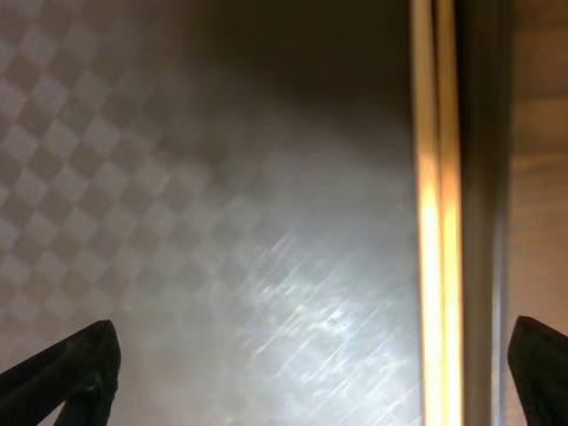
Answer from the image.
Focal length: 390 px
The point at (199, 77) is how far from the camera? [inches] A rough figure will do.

The camera is 6 inches from the point at (199, 77).

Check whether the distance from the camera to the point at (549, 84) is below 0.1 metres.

no

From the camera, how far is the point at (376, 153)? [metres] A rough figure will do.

0.15 metres from the camera.

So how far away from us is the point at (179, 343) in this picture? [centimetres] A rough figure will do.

It's 18 centimetres away.

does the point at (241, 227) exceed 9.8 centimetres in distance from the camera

yes

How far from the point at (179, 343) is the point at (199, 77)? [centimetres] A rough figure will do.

I'd say 11 centimetres.

